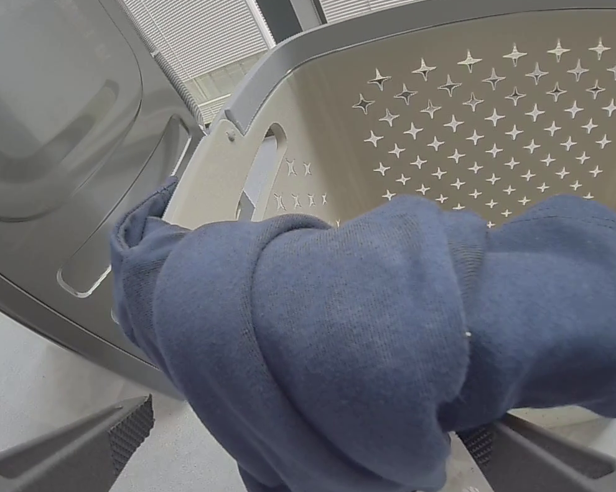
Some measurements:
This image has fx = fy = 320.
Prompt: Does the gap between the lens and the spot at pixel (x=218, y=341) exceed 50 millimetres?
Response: yes

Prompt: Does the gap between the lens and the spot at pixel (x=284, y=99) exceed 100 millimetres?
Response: yes

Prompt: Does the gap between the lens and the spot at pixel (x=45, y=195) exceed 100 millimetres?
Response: yes

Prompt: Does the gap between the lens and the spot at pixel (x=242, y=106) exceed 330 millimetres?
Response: no

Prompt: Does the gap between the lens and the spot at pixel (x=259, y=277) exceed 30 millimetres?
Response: yes

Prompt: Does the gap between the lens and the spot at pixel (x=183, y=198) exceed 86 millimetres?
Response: yes

